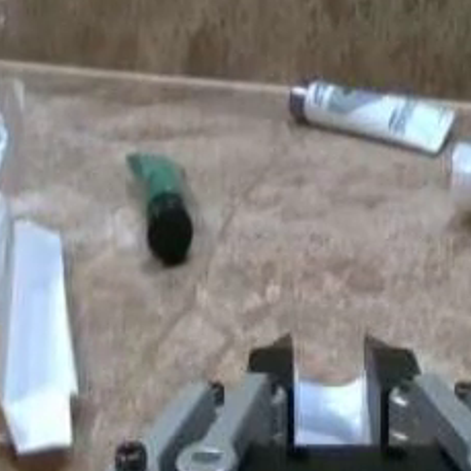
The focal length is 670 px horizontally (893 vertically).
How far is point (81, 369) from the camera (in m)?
0.283
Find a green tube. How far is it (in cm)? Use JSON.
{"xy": [159, 175], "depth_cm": 37.2}
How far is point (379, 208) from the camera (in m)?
0.367
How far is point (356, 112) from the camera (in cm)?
43.9
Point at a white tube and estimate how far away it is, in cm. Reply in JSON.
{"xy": [402, 120], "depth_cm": 42.7}
